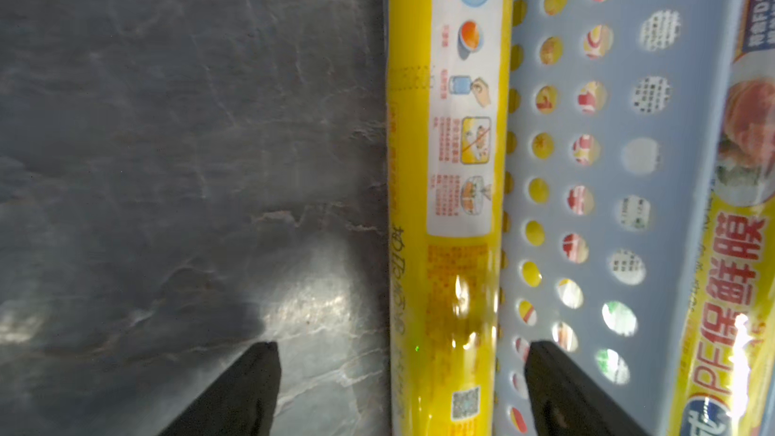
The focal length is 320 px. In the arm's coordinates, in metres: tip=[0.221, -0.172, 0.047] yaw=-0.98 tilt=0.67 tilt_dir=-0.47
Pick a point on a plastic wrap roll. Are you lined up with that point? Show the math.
Plastic wrap roll: at (445, 242)
Spot straight below the gripper: (347, 307)
Error right in the picture: about 0.015 m
Error up in the picture: about 0.032 m
Picture right, in the arm's axes = (cos(yaw), sin(yaw)) = (cos(-0.98), sin(-0.98)) = (0.557, -0.830)
Picture up, in the arm's axes = (-sin(yaw), cos(yaw)) = (0.830, 0.557)
Move = error right * picture right + error up * picture up = 0.015 * (0.557, -0.830) + 0.032 * (0.830, 0.557) = (0.035, 0.005) m
Goal = tip + move = (0.221, -0.172) + (0.035, 0.005) = (0.256, -0.167) m
Distance to move = sqrt(0.035^2 + 0.005^2) = 0.035 m
Lined up (within 0.02 m)? 0.035 >= 0.02, so no
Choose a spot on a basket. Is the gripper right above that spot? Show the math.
Basket: at (615, 124)
Spot straight below the gripper: (347, 307)
Error right in the picture: about 0.052 m
Error up in the picture: about 0.064 m
Picture right, in the arm's axes = (cos(yaw), sin(yaw)) = (cos(-0.98), sin(-0.98)) = (0.557, -0.830)
Picture up, in the arm's axes = (-sin(yaw), cos(yaw)) = (0.830, 0.557)
Move = error right * picture right + error up * picture up = 0.052 * (0.557, -0.830) + 0.064 * (0.830, 0.557) = (0.082, -0.008) m
Goal = tip + move = (0.221, -0.172) + (0.082, -0.008) = (0.303, -0.180) m
Distance to move = sqrt(0.082^2 + (-0.008)^2) = 0.082 m
Lined up (within 0.02 m)? 0.082 >= 0.02, so no
